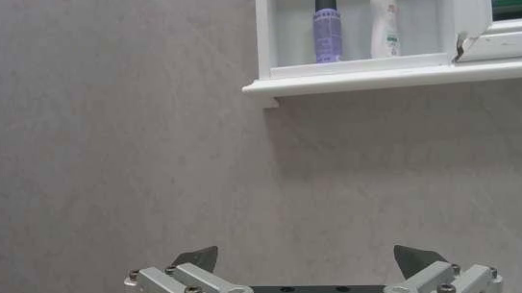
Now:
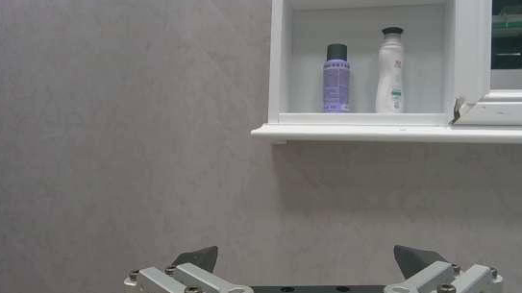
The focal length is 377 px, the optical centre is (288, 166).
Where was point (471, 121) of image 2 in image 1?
[475, 56]
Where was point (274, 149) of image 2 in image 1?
[266, 113]
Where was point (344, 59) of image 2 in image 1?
[334, 8]
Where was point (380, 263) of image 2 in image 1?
[388, 223]
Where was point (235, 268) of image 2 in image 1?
[234, 245]
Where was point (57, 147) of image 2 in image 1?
[30, 135]
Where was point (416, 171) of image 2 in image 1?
[418, 122]
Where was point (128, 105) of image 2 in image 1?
[104, 82]
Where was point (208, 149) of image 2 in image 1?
[195, 121]
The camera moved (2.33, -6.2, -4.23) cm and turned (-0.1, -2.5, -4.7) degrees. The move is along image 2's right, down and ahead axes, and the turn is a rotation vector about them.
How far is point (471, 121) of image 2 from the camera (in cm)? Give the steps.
In image 1: (475, 56)
Lens distortion: small
With the camera's turn undone = (475, 56) rotated by (0.1, 2.5, 4.7) degrees = (505, 69)
Disparity in y = 69 - 121 = -52 px
Pixels from centre = 69 - 166 = -97 px
Depth = (focal length * move down - pixels from centre * move ahead) / disparity = (377 * (-6.2) - (-97) * (-4.23)) / (-52) = (-2337.4 - 410.31) / (-52) = -2747.71 / (-52) = 52.8 cm
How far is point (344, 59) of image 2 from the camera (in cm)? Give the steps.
In image 1: (334, 8)
Lens distortion: small
With the camera's turn undone = (334, 8) rotated by (0.1, 2.5, 4.7) degrees = (364, 11)
Disparity in y = 11 - 59 = -48 px
Pixels from centre = 11 - 166 = -155 px
Depth = (focal length * move down - pixels from centre * move ahead) / disparity = (377 * (-6.2) - (-155) * (-4.23)) / (-48) = (-2337.4 - 655.65) / (-48) = -2993.05 / (-48) = 62.4 cm
